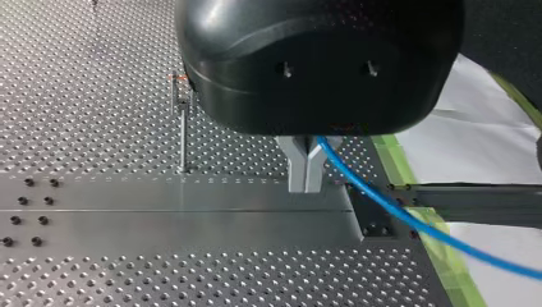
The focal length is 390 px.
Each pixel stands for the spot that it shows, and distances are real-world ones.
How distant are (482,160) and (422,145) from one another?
118mm

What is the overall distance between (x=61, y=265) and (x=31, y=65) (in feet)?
1.329

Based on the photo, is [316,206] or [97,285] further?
[316,206]

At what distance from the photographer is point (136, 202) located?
52.4 centimetres

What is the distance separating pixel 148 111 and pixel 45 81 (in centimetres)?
18.2

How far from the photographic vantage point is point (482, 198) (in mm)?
660

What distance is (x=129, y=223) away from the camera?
0.501 m

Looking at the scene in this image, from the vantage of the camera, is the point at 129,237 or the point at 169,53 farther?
the point at 169,53

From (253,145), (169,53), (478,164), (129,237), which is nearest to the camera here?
(129,237)

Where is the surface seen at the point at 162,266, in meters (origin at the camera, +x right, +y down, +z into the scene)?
(-0.136, 0.122, 0.472)

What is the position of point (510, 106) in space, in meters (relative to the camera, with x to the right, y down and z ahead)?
(0.539, -0.135, 0.894)

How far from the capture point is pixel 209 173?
0.583m

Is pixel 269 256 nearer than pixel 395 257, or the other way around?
pixel 269 256

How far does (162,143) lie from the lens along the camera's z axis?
60.7cm

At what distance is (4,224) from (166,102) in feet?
1.002

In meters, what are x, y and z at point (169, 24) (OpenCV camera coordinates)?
(-0.230, -0.305, 0.846)

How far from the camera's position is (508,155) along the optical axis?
759mm

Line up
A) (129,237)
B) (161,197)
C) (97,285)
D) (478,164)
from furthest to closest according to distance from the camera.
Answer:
(478,164) → (161,197) → (129,237) → (97,285)

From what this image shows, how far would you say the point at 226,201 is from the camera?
553mm

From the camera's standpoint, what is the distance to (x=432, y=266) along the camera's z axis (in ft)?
1.782

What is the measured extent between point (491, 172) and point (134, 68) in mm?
682

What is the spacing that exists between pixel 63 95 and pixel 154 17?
31.3 cm

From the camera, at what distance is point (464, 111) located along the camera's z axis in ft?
2.768
